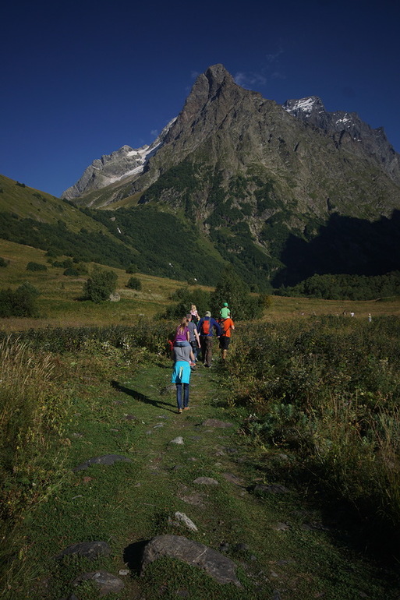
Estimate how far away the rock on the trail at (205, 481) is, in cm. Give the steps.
Edges: (193, 481), (218, 483)
True span: about 36.3 cm
Span in the image = sqrt((218 - 193)^2 + (483 - 481)^2) = 25 px
Focal length: about 350 px
Distance from the camera = focal length * true span / span in the image = 350 * 36.3 / 25 = 508.2 cm
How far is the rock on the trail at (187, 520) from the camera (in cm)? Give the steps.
Edges: (175, 512), (196, 532)
True span: about 32.3 cm
Span in the image = sqrt((196 - 175)^2 + (532 - 512)^2) = 29 px
Distance from the camera = focal length * true span / span in the image = 350 * 32.3 / 29 = 389.8 cm
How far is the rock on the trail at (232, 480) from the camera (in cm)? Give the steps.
Edges: (223, 473), (243, 486)
True span: about 36.3 cm
Span in the image = sqrt((243 - 223)^2 + (486 - 473)^2) = 24 px
Distance from the camera = focal length * true span / span in the image = 350 * 36.3 / 24 = 529.4 cm
